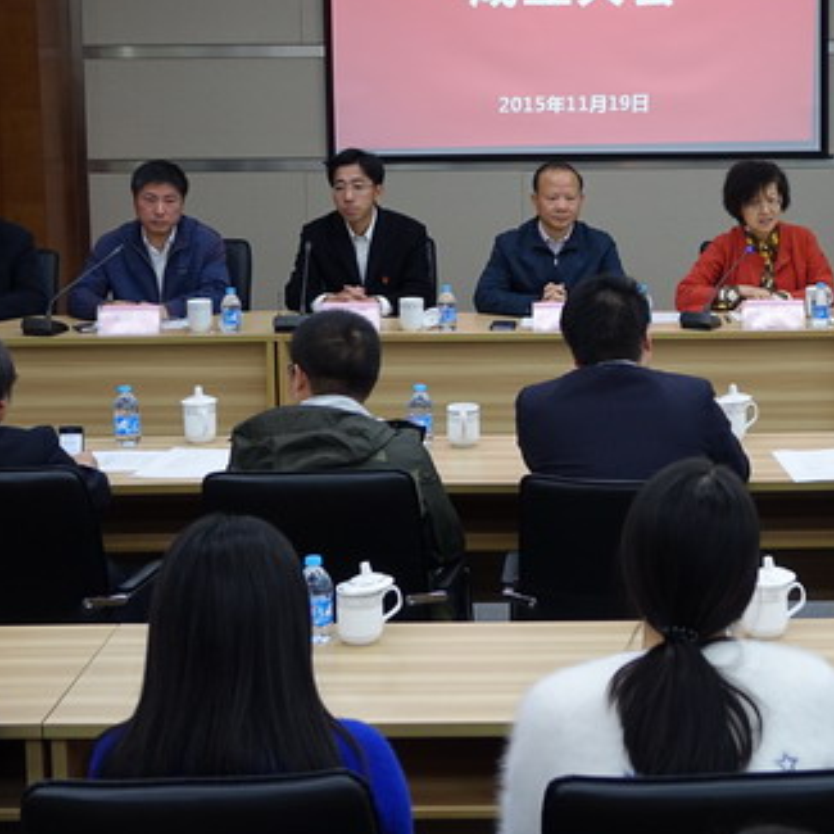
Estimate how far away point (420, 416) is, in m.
5.21
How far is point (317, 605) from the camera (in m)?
3.43
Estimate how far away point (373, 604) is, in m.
3.63
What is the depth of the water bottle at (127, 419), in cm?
498.0
